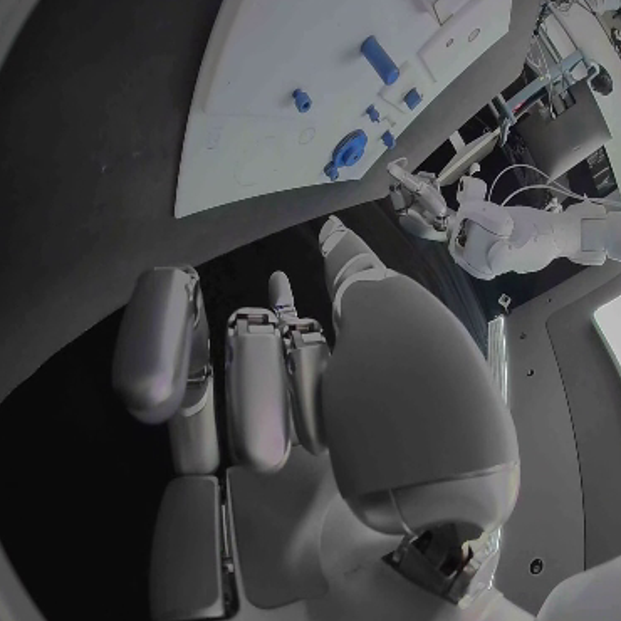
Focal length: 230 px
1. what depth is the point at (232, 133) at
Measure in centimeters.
16.9
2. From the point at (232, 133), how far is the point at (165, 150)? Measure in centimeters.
5.8
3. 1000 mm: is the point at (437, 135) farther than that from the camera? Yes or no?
No.
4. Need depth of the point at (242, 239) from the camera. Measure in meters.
0.362
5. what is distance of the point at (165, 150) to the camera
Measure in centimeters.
14.5
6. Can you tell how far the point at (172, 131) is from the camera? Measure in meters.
0.136
